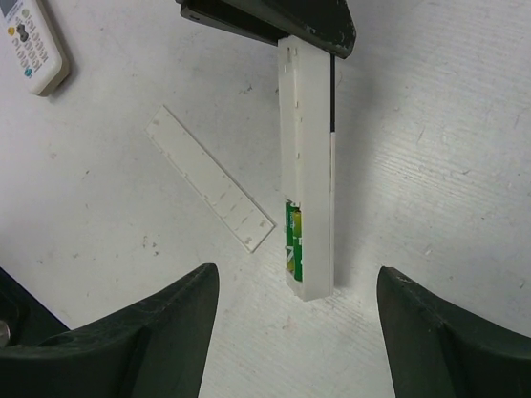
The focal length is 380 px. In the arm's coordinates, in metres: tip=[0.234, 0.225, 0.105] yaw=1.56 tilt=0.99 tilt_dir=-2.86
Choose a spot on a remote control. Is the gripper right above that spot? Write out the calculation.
Remote control: at (32, 37)
Going straight down, the gripper lands at: (362, 265)
Offset right in the picture: about -0.309 m
Offset up in the picture: about 0.211 m
Picture right, in the arm's axes = (cos(yaw), sin(yaw)) = (cos(1.56), sin(1.56)) = (0.011, 1.000)
Picture up, in the arm's axes = (-sin(yaw), cos(yaw)) = (-1.000, 0.011)
Move = offset right * picture right + offset up * picture up = -0.309 * (0.011, 1.000) + 0.211 * (-1.000, 0.011) = (-0.214, -0.307) m
New position = tip + move = (0.234, 0.225) + (-0.214, -0.307) = (0.020, -0.082) m
Distance to move = sqrt((-0.214)^2 + (-0.307)^2) = 0.374 m
Lined up (within 0.02 m)? 0.374 >= 0.02, so no
